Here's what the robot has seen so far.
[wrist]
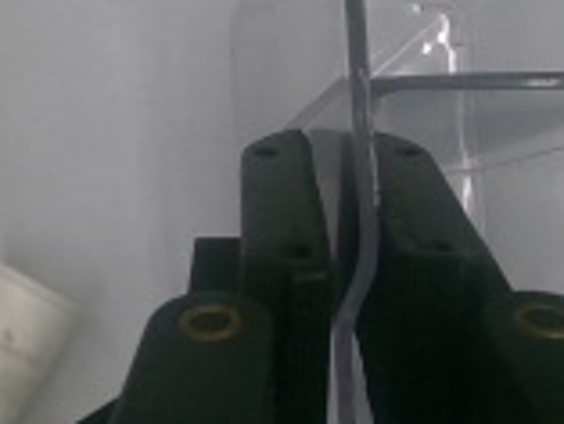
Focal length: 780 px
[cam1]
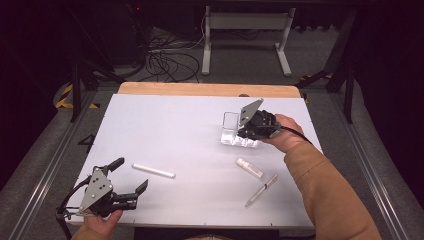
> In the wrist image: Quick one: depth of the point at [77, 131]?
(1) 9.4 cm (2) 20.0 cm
2
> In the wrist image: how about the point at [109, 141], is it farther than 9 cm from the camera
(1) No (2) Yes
2
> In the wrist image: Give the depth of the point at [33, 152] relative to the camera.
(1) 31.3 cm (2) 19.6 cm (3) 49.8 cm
2
